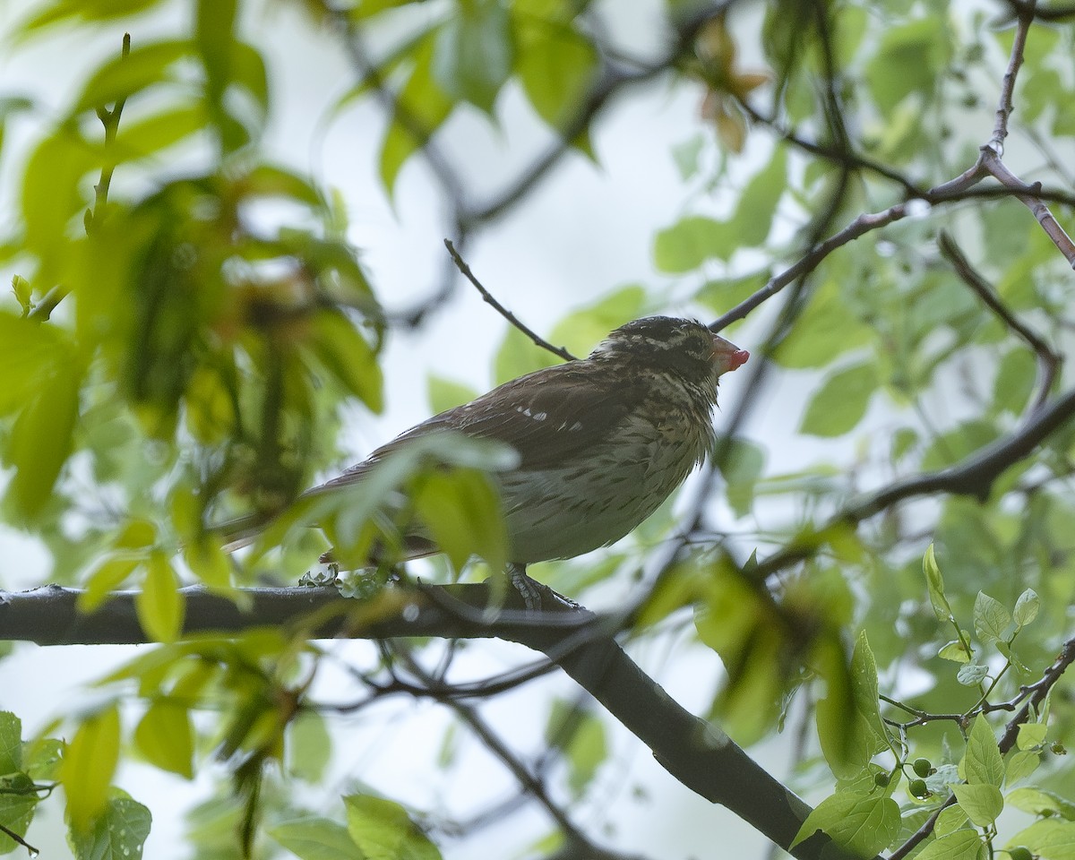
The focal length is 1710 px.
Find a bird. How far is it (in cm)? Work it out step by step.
Pixel: (580, 441)
Edge pixels: (227, 548), (747, 355)
Apparent size = √((747 - 227)² + (548 - 355)²) = 555 px
Physical size ≈ 17.5 cm
Depth = focal length × physical size / apparent size = 1710 × 17.5 / 555 = 53.9 cm
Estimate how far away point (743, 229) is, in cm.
57.2
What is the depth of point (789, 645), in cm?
30.4
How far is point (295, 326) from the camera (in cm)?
29.1
